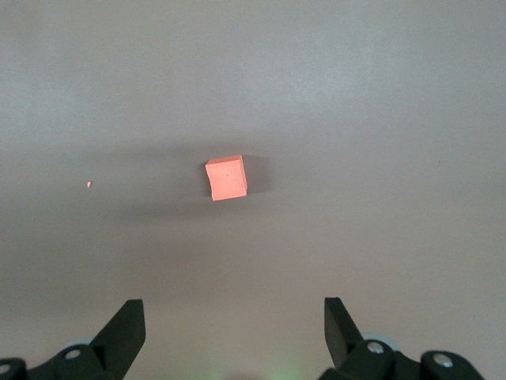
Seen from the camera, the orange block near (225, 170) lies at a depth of 51 centimetres.
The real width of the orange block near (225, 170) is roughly 6 centimetres.
